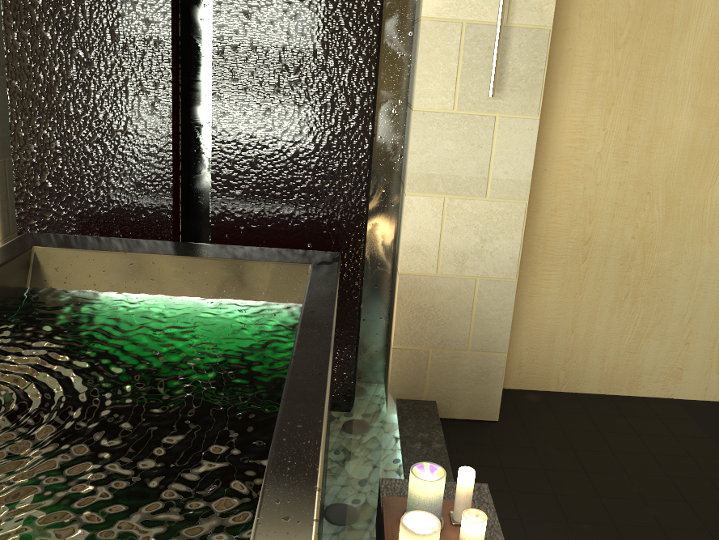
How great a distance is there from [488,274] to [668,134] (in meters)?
0.98

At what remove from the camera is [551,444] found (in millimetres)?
2803

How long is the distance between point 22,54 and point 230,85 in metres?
0.74

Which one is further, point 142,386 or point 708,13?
point 708,13

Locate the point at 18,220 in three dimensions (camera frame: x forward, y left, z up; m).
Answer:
(2.72, 1.29, 0.19)

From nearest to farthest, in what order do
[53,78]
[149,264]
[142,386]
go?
[142,386] < [149,264] < [53,78]

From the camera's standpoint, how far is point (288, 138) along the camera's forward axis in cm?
263

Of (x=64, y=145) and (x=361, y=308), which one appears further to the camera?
(x=361, y=308)

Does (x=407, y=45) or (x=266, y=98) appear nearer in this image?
(x=266, y=98)

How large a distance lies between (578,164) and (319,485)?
2.22 m

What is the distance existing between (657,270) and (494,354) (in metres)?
0.86

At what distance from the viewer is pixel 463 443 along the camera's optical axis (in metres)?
2.76

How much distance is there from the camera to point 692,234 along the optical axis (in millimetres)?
3056

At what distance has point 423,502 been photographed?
5.98ft

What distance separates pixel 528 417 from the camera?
3.00 m

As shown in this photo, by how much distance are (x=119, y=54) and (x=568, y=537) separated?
2220mm

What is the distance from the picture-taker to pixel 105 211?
2708 mm

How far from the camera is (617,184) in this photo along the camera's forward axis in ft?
9.82

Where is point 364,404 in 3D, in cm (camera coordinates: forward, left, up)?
(299, -2, -56)

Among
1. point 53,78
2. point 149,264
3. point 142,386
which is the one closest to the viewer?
point 142,386

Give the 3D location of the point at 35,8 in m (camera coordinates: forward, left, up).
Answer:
(2.50, 1.12, 0.91)

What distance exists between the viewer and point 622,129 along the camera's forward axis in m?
2.93

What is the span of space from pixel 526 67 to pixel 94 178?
5.33ft
